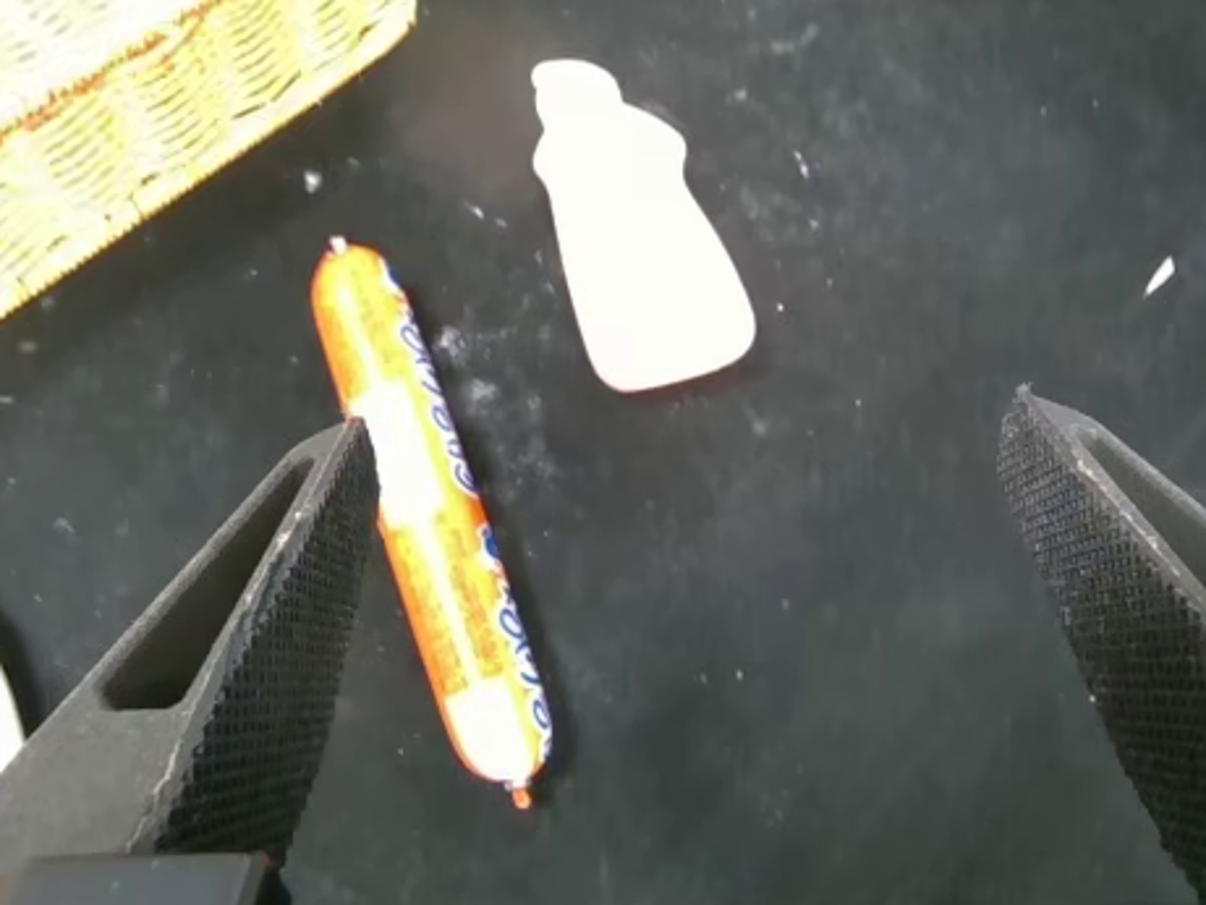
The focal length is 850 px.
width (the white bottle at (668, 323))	5 cm
